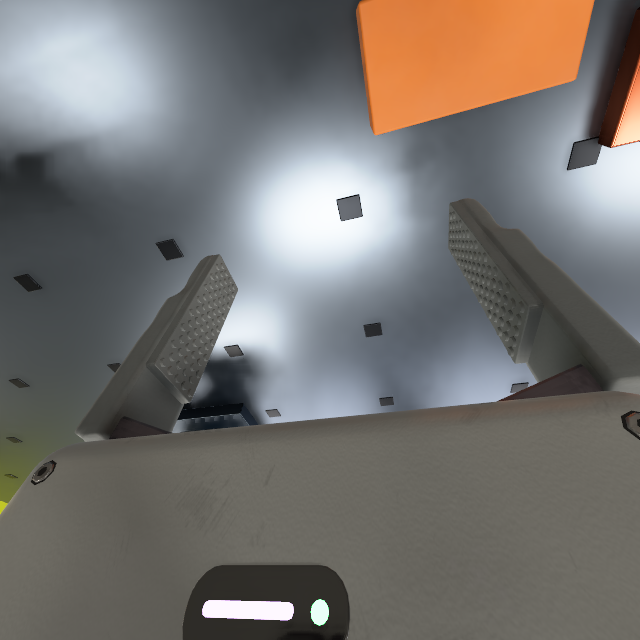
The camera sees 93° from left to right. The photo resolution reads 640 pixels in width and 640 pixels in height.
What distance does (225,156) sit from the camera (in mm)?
264

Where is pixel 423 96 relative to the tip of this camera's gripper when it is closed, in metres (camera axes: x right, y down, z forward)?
(0.064, -0.118, 0.060)

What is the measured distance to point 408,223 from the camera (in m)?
0.297

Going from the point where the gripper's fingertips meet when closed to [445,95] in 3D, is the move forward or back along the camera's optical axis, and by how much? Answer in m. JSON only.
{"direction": "forward", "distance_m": 0.059}

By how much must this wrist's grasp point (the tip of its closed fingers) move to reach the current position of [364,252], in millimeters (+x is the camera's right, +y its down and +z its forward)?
(42, -39, 177)

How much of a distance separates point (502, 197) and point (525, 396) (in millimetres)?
281

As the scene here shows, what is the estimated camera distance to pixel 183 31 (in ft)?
0.698

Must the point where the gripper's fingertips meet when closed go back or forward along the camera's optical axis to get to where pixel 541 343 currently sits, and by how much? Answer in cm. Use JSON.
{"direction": "back", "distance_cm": 6.6}

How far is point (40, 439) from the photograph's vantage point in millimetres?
641

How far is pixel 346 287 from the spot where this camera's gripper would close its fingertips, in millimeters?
209

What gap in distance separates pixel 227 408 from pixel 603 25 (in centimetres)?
58.0

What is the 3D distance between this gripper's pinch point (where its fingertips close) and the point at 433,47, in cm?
15.7

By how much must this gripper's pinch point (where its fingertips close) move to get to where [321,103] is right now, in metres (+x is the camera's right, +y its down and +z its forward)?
(-0.004, -0.137, 0.094)

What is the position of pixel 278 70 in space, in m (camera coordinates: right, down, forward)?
(-0.031, -0.185, 0.225)

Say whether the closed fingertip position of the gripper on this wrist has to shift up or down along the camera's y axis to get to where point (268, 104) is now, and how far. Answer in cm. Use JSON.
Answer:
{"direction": "up", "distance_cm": 13.8}

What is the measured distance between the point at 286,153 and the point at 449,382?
380 millimetres

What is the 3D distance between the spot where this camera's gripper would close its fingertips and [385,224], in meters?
0.178

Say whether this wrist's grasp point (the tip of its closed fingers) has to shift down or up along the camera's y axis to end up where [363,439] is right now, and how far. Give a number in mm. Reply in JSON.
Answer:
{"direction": "down", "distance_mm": 50}

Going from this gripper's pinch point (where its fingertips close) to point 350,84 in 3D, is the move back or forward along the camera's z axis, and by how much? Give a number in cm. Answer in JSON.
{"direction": "forward", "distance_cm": 8.5}

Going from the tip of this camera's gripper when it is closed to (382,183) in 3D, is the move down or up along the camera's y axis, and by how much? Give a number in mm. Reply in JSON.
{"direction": "up", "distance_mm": 91}
